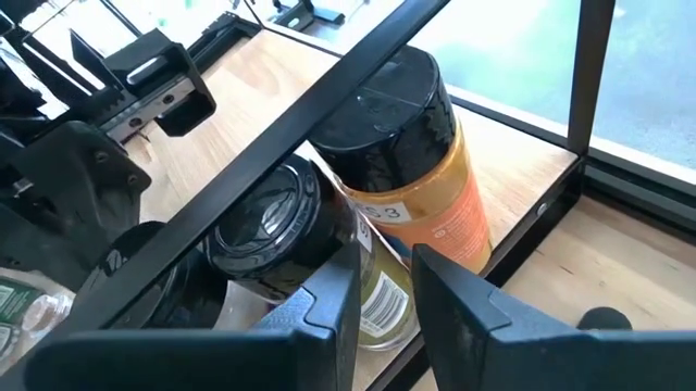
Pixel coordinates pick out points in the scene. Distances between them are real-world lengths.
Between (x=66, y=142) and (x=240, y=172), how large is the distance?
121 mm

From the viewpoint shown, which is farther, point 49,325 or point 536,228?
point 49,325

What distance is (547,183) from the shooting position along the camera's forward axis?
0.18m

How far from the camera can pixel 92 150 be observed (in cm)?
15.2

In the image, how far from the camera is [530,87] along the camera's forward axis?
4.243ft

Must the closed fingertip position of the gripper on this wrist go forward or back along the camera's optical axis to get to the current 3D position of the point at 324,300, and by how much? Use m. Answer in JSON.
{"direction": "back", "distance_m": 0.041}

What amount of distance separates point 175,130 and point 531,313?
0.21 meters

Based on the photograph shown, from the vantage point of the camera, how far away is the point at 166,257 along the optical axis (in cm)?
6.8

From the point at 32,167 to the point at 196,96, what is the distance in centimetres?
8.4

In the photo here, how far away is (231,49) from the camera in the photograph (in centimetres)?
57.5

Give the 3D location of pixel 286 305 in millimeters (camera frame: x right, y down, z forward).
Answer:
(-13, 20, 66)

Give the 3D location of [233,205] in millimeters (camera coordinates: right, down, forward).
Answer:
(-24, 2, 69)

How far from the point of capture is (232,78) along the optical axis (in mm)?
409

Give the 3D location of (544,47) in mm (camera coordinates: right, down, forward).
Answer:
(742, -587, 1367)

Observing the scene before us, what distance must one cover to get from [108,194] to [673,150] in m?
1.27

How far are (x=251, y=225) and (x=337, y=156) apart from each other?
0.107 feet

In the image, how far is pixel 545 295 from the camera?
0.19 m

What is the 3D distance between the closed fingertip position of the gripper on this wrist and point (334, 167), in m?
0.03

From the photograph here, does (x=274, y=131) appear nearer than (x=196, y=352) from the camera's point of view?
No

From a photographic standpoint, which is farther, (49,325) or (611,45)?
(611,45)

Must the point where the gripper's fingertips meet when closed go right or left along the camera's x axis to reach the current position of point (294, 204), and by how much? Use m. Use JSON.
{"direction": "left", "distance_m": 0.028}

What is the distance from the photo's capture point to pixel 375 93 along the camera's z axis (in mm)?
106

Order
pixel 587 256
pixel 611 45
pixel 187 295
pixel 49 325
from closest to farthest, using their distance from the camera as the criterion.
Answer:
pixel 187 295 < pixel 587 256 < pixel 49 325 < pixel 611 45

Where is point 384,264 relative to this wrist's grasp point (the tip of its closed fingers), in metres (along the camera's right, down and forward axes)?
(0.001, 0.008, 0.027)

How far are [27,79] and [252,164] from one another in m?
0.18

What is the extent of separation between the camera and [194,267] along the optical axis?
105mm

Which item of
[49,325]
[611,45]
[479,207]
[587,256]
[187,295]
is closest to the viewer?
[187,295]
